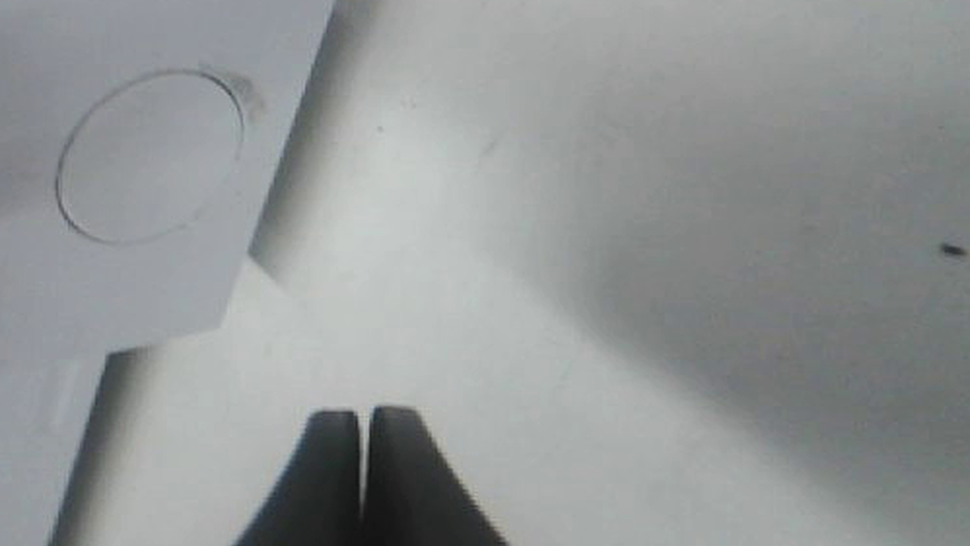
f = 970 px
Give me the width of the round button at (152, 154), please.
0.034m.
Range to the round button at (152, 154)?
0.165m.
